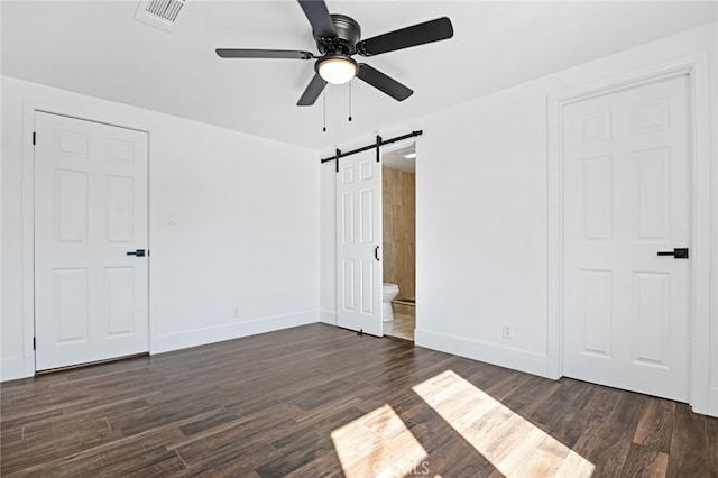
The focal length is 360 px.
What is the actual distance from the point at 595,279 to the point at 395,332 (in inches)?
90.8

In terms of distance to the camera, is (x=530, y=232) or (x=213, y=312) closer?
(x=530, y=232)

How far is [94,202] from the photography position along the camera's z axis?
11.0 feet

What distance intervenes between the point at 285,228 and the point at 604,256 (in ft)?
11.6

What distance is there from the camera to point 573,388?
2643mm

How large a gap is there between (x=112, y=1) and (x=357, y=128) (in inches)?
101

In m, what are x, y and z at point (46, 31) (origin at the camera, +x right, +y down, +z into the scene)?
(-2.04, -1.35, 2.31)

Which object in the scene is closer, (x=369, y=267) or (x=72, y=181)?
(x=72, y=181)

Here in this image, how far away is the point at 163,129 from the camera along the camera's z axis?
3.73m

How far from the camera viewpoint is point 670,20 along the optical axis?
2.21 metres

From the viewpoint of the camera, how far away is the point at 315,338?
13.7 ft

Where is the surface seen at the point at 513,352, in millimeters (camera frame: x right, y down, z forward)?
(1343, 991, 3092)

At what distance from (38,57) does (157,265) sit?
195cm

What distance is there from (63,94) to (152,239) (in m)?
1.47

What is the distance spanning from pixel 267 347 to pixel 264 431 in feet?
5.94

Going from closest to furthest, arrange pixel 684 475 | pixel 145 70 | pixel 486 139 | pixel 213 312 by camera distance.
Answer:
pixel 684 475, pixel 145 70, pixel 486 139, pixel 213 312

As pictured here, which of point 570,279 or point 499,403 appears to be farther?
point 570,279

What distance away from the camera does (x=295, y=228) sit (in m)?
4.88

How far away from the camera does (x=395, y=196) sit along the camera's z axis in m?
6.15

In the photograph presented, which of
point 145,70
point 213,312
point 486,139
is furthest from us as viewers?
point 213,312

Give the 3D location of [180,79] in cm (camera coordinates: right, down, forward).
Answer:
(-148, -132, 293)

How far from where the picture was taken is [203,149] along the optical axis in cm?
401

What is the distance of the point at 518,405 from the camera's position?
93.0 inches
